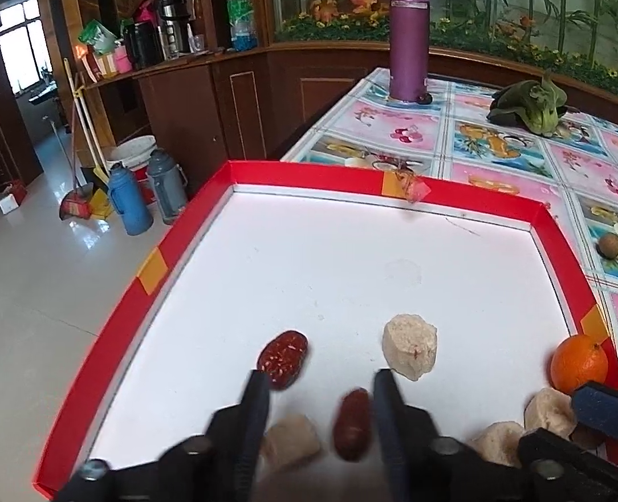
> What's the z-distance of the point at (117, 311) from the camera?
That's 15.9 centimetres.
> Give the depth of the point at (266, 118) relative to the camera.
149.5 centimetres.
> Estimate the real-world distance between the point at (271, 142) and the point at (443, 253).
Best guess: 146.3 centimetres.
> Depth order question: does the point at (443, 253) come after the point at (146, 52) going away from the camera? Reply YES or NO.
NO
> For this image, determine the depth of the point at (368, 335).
Around 17.7 centimetres.
